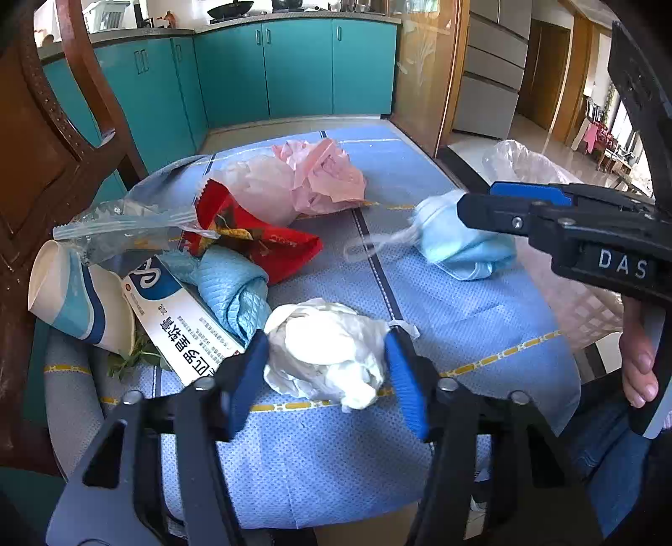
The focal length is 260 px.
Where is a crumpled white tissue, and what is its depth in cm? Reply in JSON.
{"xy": [323, 348], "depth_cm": 10.6}
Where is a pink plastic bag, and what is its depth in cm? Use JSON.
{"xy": [318, 177], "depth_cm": 16.8}
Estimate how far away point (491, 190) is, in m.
0.140
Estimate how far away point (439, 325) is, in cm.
15.6
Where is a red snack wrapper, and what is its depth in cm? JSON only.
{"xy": [251, 234], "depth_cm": 14.7}
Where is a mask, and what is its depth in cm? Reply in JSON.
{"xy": [457, 248], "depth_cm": 14.7}
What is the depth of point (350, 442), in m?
0.115
